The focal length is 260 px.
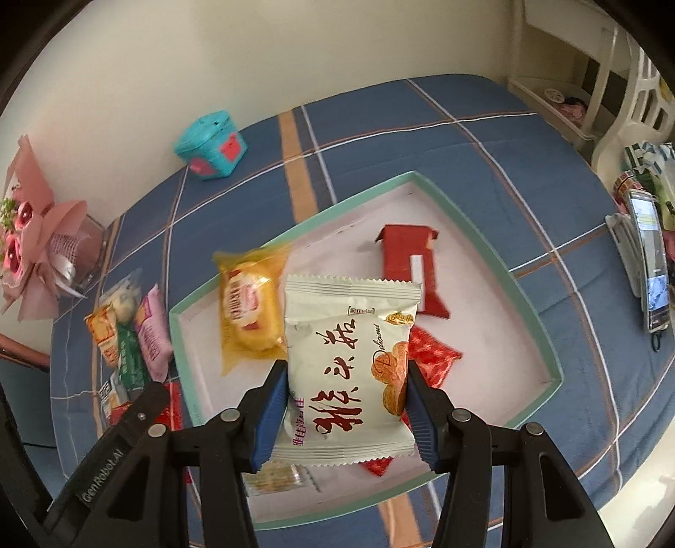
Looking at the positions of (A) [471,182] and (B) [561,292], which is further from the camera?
(A) [471,182]

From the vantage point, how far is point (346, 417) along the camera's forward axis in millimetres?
97

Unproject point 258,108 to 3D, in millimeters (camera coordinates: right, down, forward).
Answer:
(-142, -324, 343)

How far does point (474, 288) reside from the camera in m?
0.200

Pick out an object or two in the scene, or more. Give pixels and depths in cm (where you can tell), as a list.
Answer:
- phone [651, 269]
- yellow cake packet [249, 307]: 18.7 cm
- red box [411, 263]: 19.3 cm
- red foil packet [432, 352]: 18.2 cm
- pink flower bouquet [30, 235]
- tray [541, 334]: 15.4 cm

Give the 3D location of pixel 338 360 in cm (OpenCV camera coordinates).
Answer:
(-0.1, 2.6, 10.5)

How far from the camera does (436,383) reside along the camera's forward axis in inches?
6.80

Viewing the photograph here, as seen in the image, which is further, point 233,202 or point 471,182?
point 233,202

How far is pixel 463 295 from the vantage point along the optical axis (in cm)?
20.1

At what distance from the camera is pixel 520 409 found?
15.0 cm

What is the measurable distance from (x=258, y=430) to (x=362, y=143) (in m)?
0.319

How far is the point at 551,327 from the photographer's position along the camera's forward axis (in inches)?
6.83

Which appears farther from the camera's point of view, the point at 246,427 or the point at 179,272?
the point at 179,272

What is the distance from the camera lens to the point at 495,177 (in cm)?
23.3

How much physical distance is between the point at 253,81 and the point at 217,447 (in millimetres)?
468

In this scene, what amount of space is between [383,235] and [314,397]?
0.491 feet

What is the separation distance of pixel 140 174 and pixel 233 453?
0.546 m

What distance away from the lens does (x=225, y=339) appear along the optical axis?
0.186m
